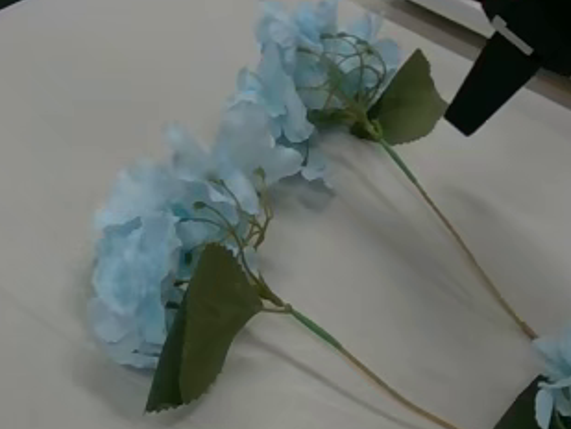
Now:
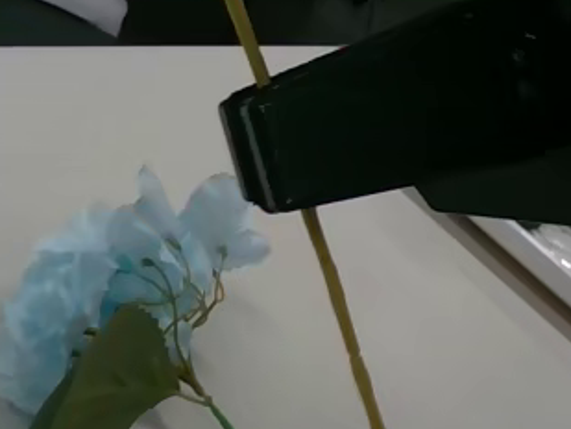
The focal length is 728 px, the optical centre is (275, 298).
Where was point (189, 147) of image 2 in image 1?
[186, 57]
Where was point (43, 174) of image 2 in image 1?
[67, 139]
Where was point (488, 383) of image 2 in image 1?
[533, 199]
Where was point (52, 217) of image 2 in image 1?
[92, 178]
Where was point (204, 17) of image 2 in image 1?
out of view
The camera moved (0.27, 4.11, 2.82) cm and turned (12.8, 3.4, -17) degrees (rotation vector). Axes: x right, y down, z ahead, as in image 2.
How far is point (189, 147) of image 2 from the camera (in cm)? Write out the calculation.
In image 1: (186, 57)
Lens distortion: small
Without the rotation = (186, 57) rotated by (-12.8, -3.4, 17) degrees = (196, 204)
Parallax in y = 204 - 147 = 57 px
Pixels from centre = 204 - 298 = -94 px
Depth = (focal length * move down - pixels from centre * move ahead) / parallax = (728 * 4.11 - (-94) * 2.82) / 57 = (2992.08 - (-265.08)) / 57 = 3257.16 / 57 = 57.1 cm
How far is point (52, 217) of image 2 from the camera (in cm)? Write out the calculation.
In image 1: (92, 178)
Lens distortion: small
Without the rotation = (92, 178) rotated by (-12.8, -3.4, 17) degrees = (69, 285)
Parallax in y = 285 - 217 = 68 px
Pixels from centre = 285 - 298 = -13 px
Depth = (focal length * move down - pixels from centre * move ahead) / parallax = (728 * 4.11 - (-13) * 2.82) / 68 = (2992.08 - (-36.66)) / 68 = 3028.74 / 68 = 44.5 cm
